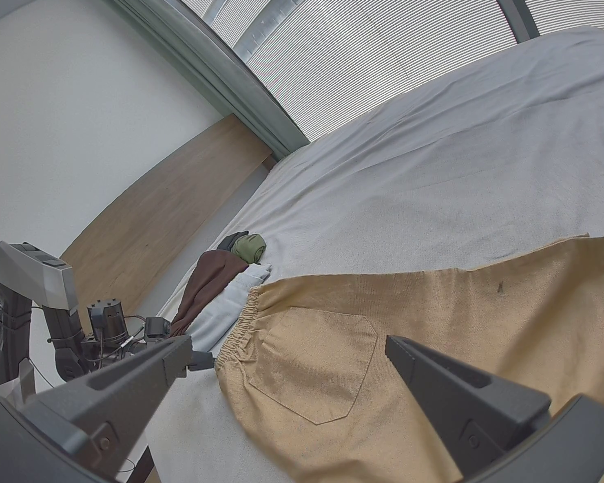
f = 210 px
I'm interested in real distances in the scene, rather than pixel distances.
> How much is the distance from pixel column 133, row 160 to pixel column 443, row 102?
About 1.313 meters
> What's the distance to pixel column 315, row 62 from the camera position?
About 0.939 meters
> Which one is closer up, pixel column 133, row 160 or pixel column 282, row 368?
Pixel column 282, row 368
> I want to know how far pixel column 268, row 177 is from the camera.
About 1.243 meters
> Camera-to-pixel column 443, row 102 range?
About 0.476 meters
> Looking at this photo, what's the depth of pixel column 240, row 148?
About 1.225 meters
